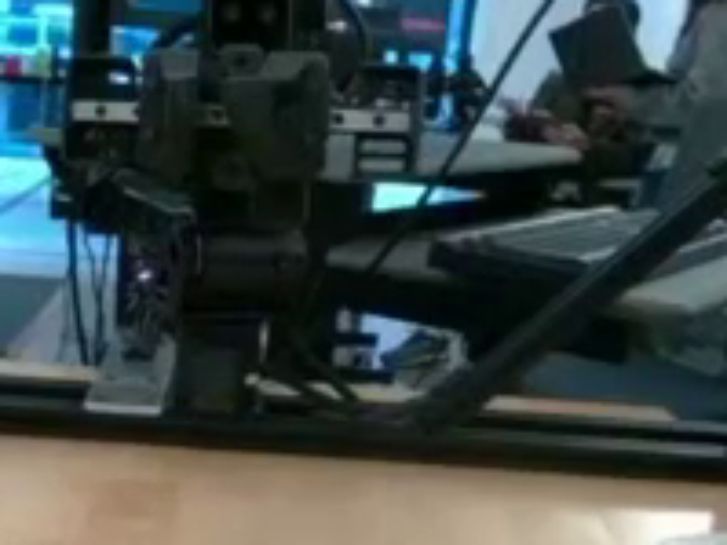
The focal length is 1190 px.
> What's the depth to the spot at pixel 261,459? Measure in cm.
~74.5 centimetres
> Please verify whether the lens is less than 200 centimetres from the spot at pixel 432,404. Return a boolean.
true
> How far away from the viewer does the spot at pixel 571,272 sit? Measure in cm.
~99.0 centimetres
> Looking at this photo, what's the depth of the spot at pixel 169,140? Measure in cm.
~57.1 centimetres
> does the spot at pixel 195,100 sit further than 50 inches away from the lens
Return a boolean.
false
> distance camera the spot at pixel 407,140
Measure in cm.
~62.8 centimetres
